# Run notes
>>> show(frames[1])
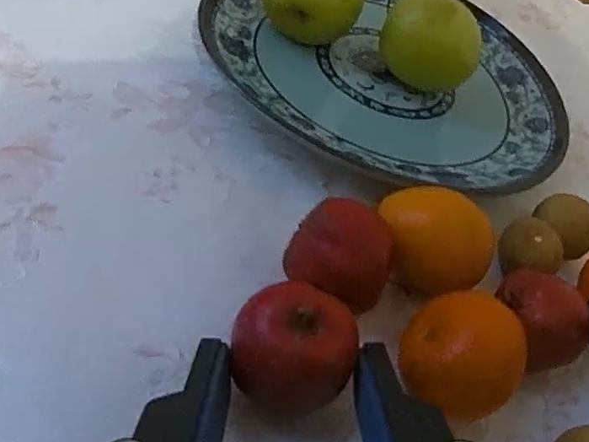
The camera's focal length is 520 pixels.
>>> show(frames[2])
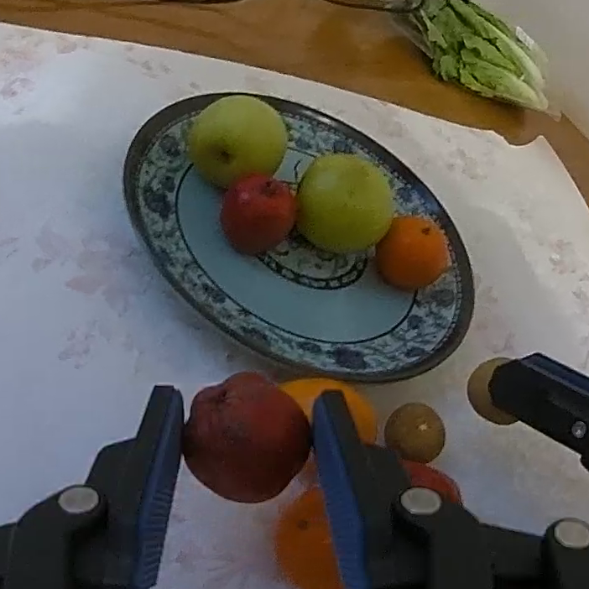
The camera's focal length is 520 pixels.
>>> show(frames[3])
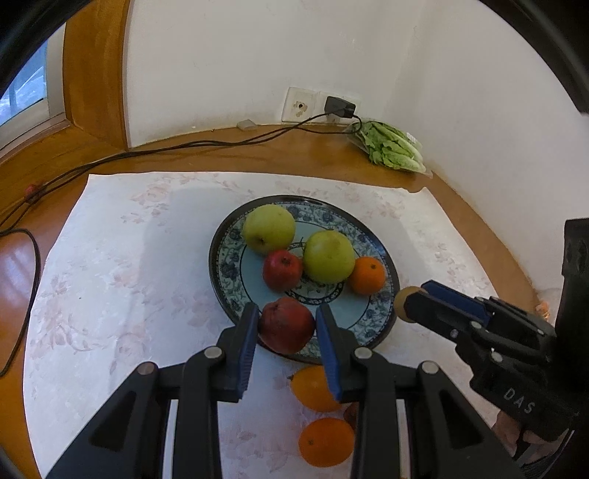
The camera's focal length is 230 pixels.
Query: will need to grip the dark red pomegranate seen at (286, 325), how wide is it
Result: 0.031 m or so.
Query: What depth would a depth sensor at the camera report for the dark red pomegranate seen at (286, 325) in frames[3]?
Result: 0.112 m or so.
